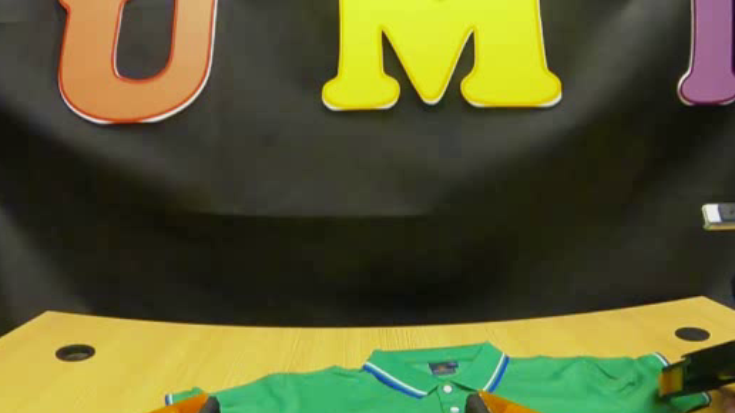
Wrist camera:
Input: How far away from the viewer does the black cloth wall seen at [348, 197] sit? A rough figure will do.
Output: 598 millimetres
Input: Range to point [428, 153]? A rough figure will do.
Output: 577 millimetres
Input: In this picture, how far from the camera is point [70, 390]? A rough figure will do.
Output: 389 millimetres
